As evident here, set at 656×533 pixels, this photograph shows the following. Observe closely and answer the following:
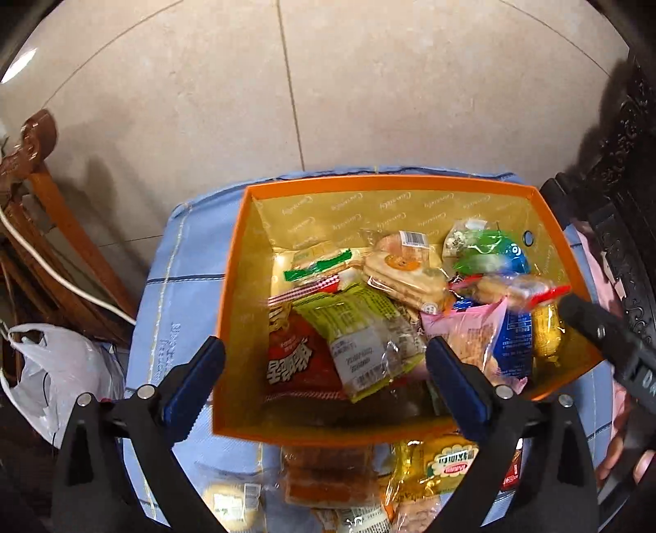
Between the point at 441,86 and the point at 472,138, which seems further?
the point at 472,138

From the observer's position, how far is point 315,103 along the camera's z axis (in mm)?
265

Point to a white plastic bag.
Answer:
[53,369]

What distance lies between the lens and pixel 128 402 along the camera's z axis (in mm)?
54

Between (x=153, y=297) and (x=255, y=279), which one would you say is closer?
(x=255, y=279)

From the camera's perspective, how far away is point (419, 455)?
6.56 inches

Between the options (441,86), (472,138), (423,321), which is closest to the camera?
(423,321)

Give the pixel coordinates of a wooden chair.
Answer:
[62,230]

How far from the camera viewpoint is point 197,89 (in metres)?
0.226

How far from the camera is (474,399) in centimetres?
6.3

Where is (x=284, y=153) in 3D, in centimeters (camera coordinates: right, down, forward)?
(-5.8, -16.7, 33.0)

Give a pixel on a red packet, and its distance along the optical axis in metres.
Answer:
(295, 357), 0.216 metres

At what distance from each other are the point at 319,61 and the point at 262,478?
0.461 meters

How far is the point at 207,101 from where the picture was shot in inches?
9.61

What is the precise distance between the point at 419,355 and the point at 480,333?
0.167 ft

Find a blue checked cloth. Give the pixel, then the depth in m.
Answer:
(185, 254), 0.341 m

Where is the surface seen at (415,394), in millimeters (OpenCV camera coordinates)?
(76, 104, 185)

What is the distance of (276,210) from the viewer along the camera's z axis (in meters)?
0.267

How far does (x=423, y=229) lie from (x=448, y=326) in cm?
15.3

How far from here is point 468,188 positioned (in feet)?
0.788

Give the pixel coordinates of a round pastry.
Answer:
(230, 504)

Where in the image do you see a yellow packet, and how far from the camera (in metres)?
(443, 468), 0.151 metres

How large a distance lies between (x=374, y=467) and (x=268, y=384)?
5.11 inches
